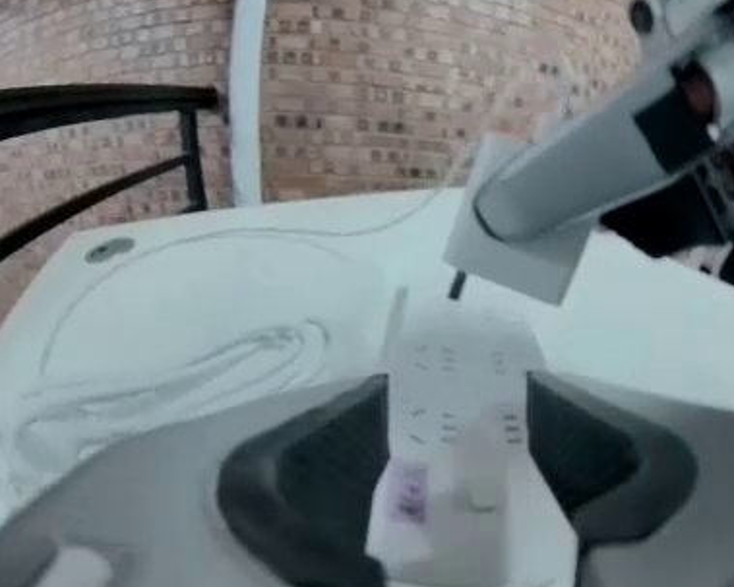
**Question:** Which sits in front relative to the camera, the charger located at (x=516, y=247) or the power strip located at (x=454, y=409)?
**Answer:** The charger.

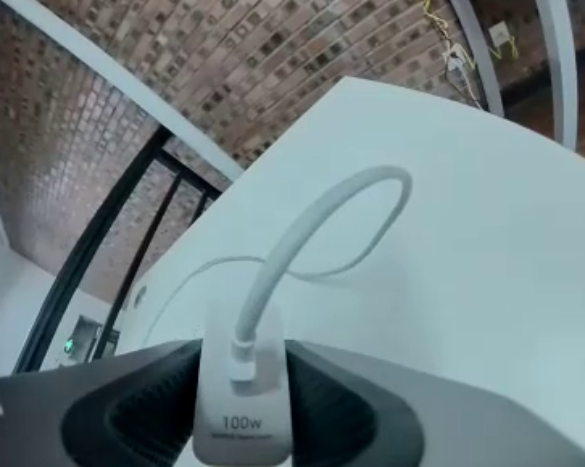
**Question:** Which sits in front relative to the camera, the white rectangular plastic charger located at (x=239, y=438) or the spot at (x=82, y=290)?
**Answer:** The white rectangular plastic charger located at (x=239, y=438).

